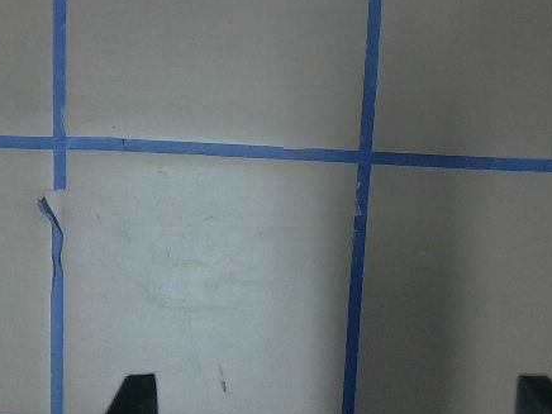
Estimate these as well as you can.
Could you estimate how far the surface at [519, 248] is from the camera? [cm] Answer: 46.3 centimeters.
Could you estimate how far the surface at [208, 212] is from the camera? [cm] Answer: 47.0 centimeters.
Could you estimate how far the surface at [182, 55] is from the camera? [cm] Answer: 45.1 centimeters.
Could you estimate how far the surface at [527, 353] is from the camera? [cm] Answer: 47.6 centimeters.
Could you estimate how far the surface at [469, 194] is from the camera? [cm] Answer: 45.8 centimeters.
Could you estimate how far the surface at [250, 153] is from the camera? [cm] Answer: 46.1 centimeters.
